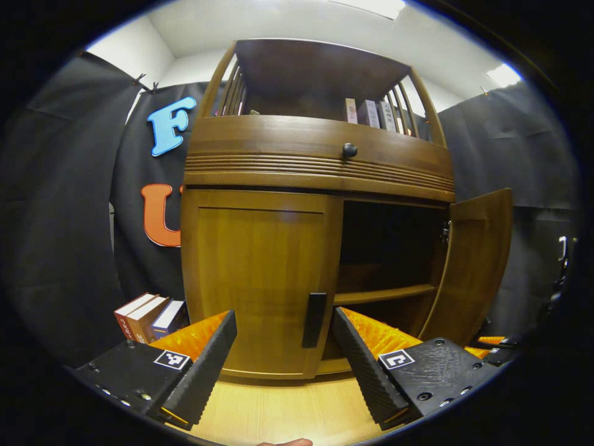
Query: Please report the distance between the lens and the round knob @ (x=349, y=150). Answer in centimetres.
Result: approximately 29.7 centimetres
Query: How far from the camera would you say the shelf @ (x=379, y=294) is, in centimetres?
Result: approximately 34.2 centimetres
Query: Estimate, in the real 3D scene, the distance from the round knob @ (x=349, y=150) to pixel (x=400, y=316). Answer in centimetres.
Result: approximately 51.7 centimetres
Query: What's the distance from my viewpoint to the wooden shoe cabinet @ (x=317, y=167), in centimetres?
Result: approximately 30.3 centimetres
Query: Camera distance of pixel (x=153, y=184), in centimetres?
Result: approximately 62.5 centimetres
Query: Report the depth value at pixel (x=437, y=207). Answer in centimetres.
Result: approximately 34.2 centimetres
